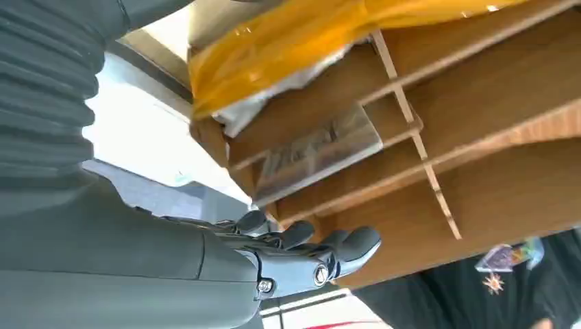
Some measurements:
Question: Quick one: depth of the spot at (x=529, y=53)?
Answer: Roughly 153 millimeters

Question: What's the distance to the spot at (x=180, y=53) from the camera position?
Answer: Roughly 188 millimeters

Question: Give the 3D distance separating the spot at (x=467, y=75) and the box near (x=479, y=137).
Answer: Roughly 40 millimeters

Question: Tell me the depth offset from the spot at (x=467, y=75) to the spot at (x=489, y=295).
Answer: Roughly 504 millimeters

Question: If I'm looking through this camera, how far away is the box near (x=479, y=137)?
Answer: Roughly 150 millimeters

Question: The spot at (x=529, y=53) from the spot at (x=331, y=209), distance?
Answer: Roughly 168 millimeters

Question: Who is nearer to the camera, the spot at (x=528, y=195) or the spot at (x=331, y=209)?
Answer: The spot at (x=528, y=195)

